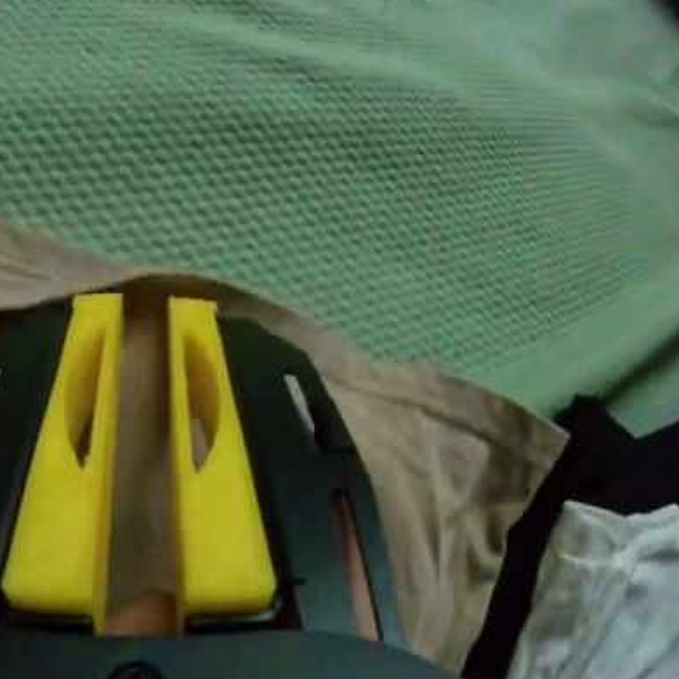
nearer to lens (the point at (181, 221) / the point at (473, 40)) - the point at (181, 221)
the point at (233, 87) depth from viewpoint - 9.0 in
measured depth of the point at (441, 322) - 10.6 in
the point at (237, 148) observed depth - 8.8 in
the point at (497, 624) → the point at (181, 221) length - 10.0 in
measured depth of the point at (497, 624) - 9.1 in
